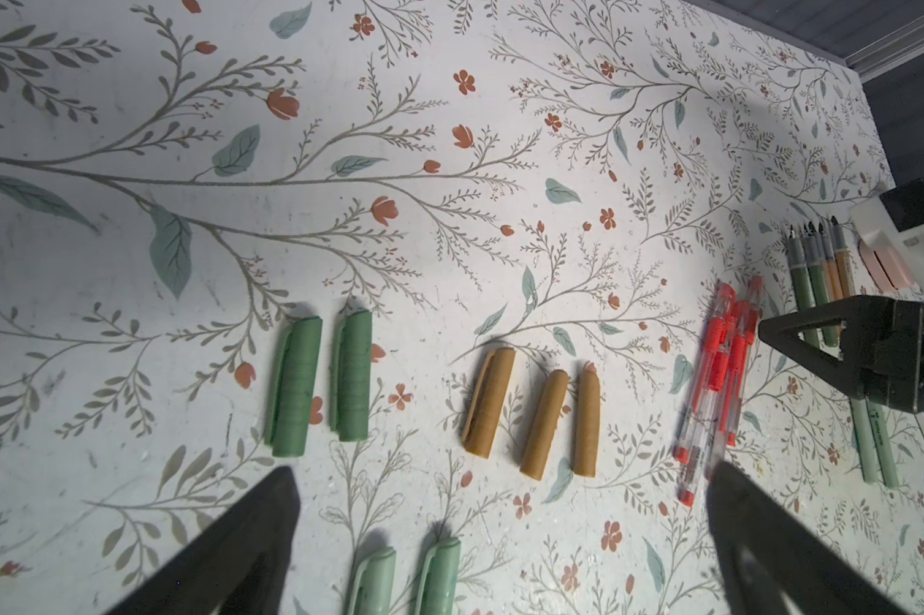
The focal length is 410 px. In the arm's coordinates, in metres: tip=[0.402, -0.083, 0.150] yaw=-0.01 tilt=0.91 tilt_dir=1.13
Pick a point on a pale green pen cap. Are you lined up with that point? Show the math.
Pale green pen cap: pixel (371, 594)
Spot straight below the gripper: (374, 440)
Offset right in the picture ≈ 0.003 m
Offset up in the picture ≈ -0.059 m
Picture right, in the arm's axes = (cos(yaw), sin(yaw)) = (cos(-0.01), sin(-0.01)) = (1.000, -0.010)
Picture up, in the arm's axes = (-sin(yaw), cos(yaw)) = (0.010, 1.000)
Move = offset right × picture right + offset up × picture up = 0.003 × (1.000, -0.010) + (-0.059) × (0.010, 1.000) = (0.002, -0.059) m
Target = tip + move = (0.402, -0.083) + (0.002, -0.059) = (0.404, -0.142) m
Distance to move = √(0.002² + (-0.059)²) = 0.059 m
Lined up (within 0.02 m)? 0.059 ≥ 0.02, so no
